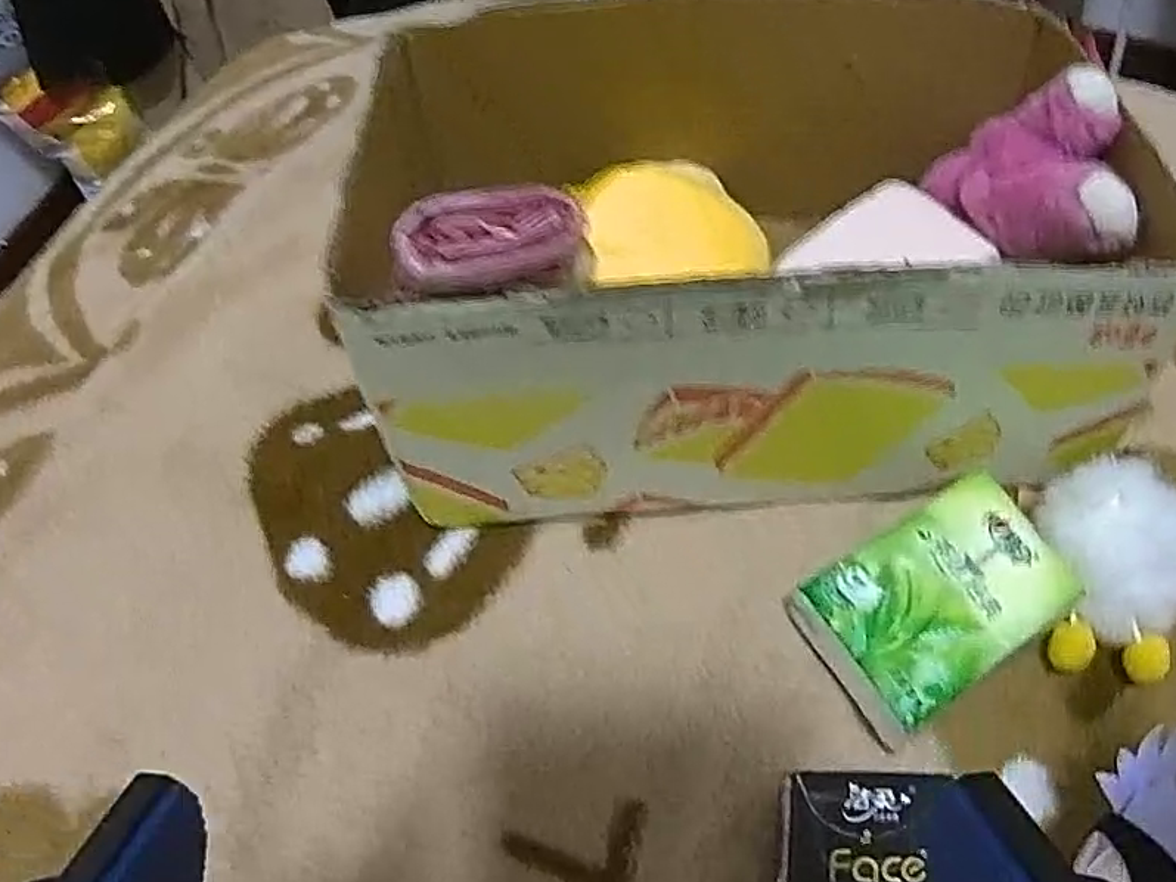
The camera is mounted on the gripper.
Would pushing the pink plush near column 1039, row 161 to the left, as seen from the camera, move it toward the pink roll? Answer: yes
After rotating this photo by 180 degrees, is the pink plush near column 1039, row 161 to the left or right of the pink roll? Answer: left
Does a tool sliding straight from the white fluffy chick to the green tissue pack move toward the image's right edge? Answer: no
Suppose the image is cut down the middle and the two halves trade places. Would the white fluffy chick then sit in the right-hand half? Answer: no
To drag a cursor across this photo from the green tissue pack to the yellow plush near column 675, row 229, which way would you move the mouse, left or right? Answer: left
